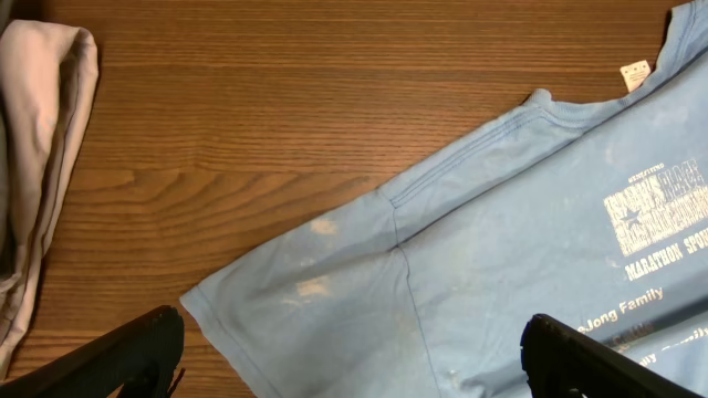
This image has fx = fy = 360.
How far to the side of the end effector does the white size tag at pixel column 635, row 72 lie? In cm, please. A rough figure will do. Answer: Right by 24 cm.
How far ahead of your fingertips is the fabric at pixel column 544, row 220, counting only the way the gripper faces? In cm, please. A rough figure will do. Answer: 18 cm.
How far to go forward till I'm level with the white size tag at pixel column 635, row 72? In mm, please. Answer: 258 mm.
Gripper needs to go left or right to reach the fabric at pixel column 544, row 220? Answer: Right.
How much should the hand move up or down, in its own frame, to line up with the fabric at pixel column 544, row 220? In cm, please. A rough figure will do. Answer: Down by 7 cm.
